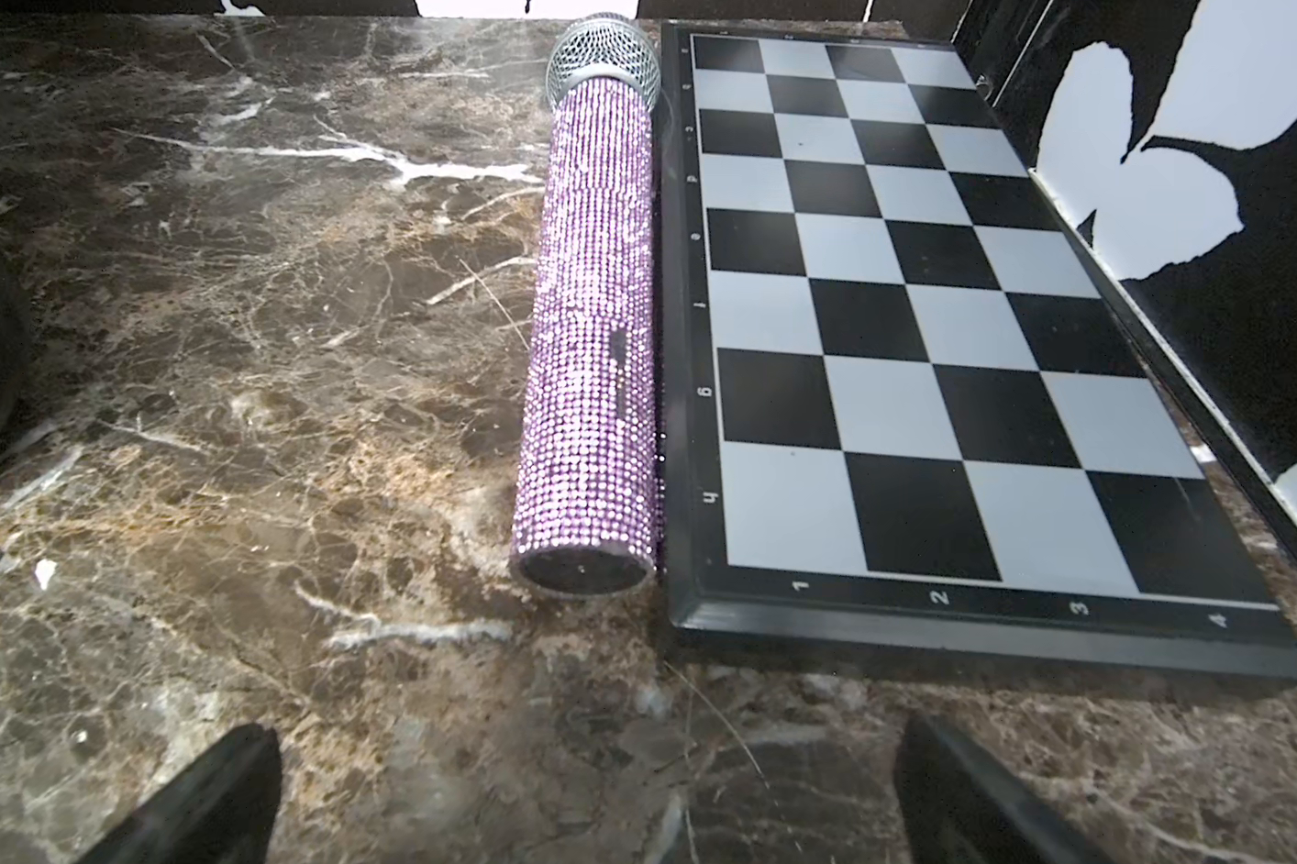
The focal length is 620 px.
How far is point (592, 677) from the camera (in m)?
0.156
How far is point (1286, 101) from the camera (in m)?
0.265
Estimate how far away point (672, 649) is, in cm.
16.1
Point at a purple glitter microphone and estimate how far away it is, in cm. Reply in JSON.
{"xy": [583, 496], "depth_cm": 14.7}
